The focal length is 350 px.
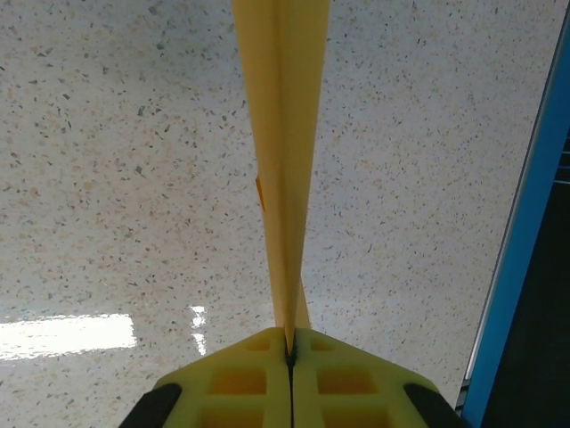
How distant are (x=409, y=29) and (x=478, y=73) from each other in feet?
0.317

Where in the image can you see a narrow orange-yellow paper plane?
[283,134]

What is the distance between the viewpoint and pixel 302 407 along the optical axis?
0.056 meters

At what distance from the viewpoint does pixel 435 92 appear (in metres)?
0.296

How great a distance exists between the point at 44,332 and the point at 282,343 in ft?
0.579

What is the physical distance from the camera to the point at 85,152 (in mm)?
182

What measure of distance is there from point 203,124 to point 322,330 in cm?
19.0

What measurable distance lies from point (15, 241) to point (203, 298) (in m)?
0.109

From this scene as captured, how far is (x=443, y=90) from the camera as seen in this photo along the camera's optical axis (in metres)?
0.300

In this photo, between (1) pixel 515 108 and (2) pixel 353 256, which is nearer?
(2) pixel 353 256

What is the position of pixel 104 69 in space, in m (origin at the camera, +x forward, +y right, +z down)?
(0.178, -0.094, -0.076)

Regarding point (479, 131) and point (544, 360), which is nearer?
point (479, 131)

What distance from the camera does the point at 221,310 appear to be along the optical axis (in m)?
0.242

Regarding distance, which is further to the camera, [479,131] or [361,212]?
[479,131]

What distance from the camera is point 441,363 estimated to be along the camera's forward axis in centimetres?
39.4

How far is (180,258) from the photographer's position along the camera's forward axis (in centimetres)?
21.9

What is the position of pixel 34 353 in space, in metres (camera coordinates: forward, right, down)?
(0.191, -0.139, 0.075)

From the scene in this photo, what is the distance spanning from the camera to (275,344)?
7.9 centimetres
